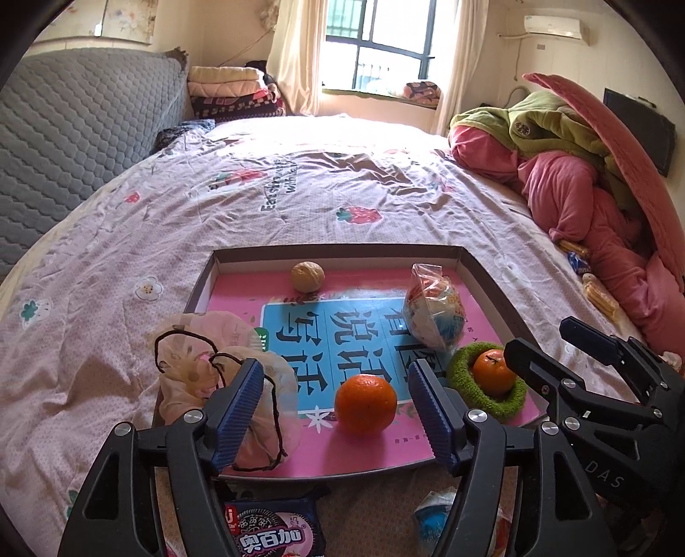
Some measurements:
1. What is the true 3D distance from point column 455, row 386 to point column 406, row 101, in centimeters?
roughly 303.8 centimeters
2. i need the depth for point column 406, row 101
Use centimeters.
Approximately 222.9 centimeters.
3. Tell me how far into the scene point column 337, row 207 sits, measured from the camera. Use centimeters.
About 41.6 centimeters from the camera.
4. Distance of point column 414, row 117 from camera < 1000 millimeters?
no
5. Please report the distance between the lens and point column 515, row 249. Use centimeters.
Roughly 39.5 centimeters from the viewpoint.
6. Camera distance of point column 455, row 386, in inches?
Close to 6.9 inches.
